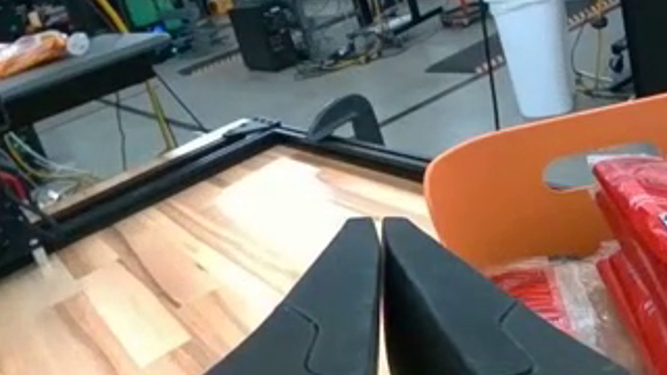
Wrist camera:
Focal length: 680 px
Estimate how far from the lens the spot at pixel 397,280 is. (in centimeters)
9
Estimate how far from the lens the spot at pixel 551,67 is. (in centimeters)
270
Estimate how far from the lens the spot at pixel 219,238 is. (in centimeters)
65
